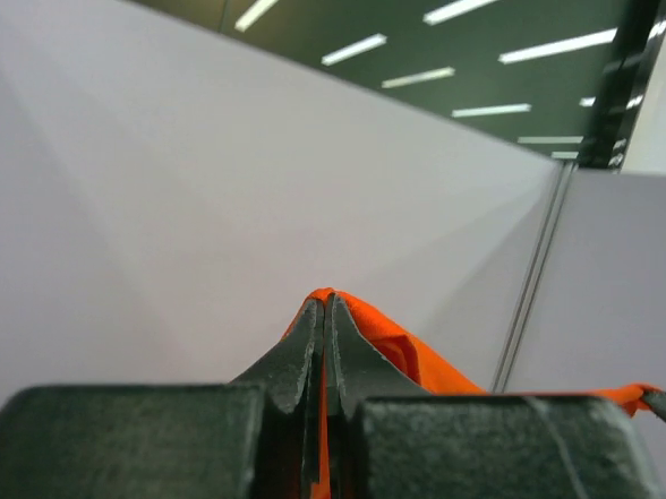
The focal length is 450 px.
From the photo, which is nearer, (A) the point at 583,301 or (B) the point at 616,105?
(A) the point at 583,301

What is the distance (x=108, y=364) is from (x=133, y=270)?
0.551 feet

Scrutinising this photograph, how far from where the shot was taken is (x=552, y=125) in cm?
139.4

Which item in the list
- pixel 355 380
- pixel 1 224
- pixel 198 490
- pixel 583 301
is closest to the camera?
pixel 198 490

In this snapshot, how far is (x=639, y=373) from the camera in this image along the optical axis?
869 millimetres

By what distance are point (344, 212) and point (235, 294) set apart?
26.0 cm

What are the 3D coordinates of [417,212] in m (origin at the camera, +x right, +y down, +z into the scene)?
(0.176, -0.078, 0.932)

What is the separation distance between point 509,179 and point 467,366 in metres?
0.457

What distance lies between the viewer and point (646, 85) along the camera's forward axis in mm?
1390

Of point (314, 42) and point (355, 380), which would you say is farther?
point (314, 42)

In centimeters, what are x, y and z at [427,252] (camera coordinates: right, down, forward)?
(20.4, 0.8, 96.4)

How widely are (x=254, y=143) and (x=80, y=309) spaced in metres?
0.393

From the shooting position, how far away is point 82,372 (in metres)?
0.724

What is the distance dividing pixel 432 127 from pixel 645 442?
2.360 feet

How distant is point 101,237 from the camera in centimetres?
69.5

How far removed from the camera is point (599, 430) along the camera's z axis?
0.032 m

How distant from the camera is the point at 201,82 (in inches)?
27.83

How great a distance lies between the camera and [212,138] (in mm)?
732

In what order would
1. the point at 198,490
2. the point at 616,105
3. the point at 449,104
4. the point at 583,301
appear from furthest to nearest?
the point at 616,105
the point at 449,104
the point at 583,301
the point at 198,490

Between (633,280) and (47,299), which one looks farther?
(633,280)

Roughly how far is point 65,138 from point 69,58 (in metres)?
0.114

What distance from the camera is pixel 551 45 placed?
4.337 feet

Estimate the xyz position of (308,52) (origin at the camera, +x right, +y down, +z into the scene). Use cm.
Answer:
(-5.6, -45.1, 101.5)
